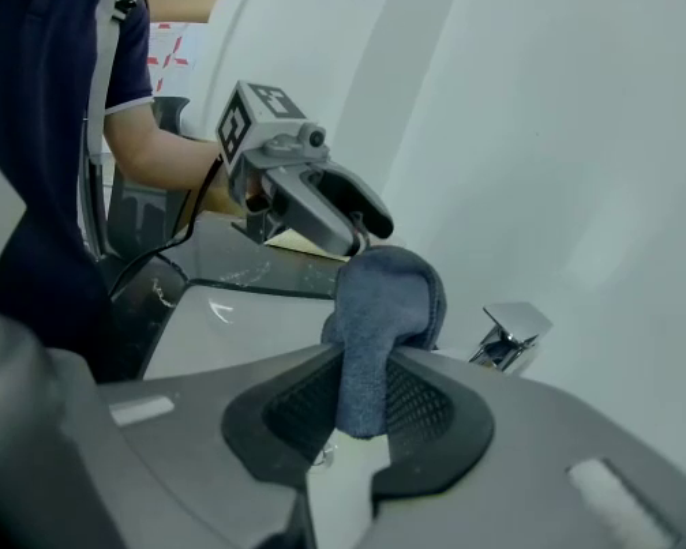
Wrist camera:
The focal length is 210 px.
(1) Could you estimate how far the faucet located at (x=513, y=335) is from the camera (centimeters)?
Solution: 11.5 cm, roughly.
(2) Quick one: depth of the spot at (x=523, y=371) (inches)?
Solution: The camera is 7.6 in from the spot at (x=523, y=371).
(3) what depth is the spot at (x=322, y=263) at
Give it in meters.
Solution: Maybe 0.443 m.
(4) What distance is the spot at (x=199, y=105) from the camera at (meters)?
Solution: 0.565 m from the camera.
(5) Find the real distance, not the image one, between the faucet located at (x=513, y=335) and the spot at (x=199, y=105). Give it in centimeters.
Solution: My estimate is 107.6 cm.
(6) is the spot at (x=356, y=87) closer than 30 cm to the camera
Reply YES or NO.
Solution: NO
